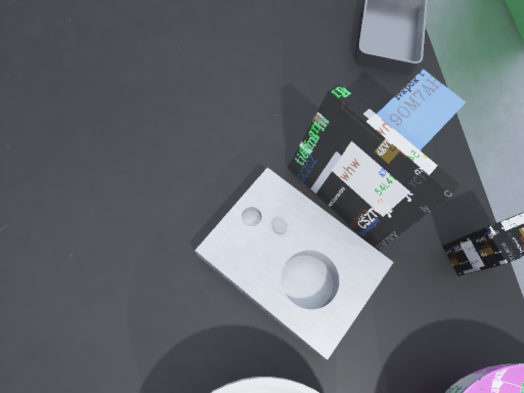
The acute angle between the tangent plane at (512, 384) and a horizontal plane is 54°.
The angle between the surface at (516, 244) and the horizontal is 0°.
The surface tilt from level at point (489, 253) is 90°.
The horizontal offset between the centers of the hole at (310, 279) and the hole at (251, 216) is 7.2 cm.
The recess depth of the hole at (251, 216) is 1.0 cm.
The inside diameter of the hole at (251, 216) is 1.8 cm.
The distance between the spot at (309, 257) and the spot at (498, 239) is 14.8 cm.
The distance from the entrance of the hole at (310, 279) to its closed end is 2.3 cm.
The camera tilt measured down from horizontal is 71°.
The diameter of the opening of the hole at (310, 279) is 4.8 cm.
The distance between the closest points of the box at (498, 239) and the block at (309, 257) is 5.9 cm.
